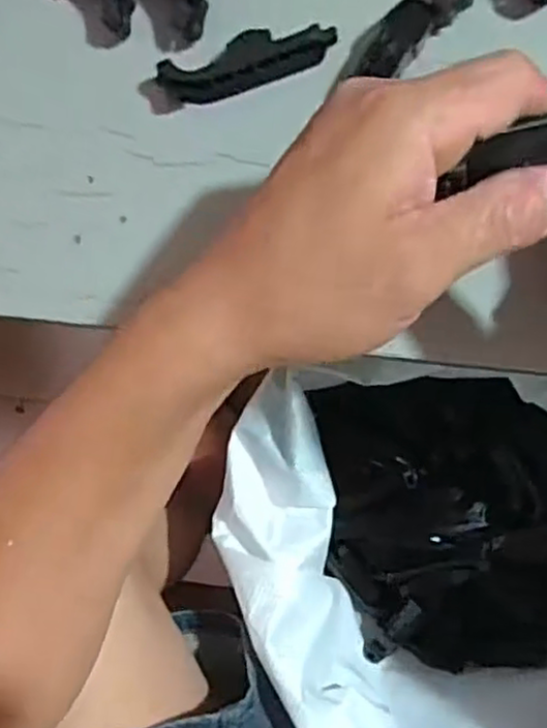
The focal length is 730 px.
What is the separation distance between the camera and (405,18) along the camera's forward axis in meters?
0.323

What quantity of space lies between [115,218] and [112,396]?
0.384 ft

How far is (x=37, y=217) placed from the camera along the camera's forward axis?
0.357 m

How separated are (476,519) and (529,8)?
0.968ft

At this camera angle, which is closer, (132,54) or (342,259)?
(342,259)

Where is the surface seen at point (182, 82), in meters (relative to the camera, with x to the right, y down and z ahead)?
(-0.037, -0.114, 0.335)

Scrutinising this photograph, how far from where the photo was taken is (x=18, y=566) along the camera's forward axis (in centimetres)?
27.0

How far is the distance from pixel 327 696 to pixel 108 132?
1.110 feet

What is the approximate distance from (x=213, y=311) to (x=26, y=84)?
188 mm

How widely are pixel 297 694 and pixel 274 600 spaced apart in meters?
0.060

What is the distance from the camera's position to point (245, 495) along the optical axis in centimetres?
43.6

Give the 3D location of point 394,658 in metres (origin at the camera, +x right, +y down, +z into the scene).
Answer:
(0.091, 0.221, 0.514)

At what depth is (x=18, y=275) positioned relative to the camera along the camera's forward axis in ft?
1.174

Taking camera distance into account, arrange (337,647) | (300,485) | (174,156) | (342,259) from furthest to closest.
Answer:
(337,647) → (300,485) → (174,156) → (342,259)

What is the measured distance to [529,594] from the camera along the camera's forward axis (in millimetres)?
486

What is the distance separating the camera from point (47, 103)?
0.362 metres

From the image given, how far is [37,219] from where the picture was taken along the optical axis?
35.7 centimetres

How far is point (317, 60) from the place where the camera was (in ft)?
1.089

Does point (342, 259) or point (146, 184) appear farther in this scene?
point (146, 184)

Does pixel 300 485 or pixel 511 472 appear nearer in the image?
pixel 300 485

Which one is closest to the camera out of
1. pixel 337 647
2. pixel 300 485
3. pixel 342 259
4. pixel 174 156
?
pixel 342 259

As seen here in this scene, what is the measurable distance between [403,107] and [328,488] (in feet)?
0.823

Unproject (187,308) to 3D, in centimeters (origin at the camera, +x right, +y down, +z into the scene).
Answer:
(-2.7, -1.6, 24.5)
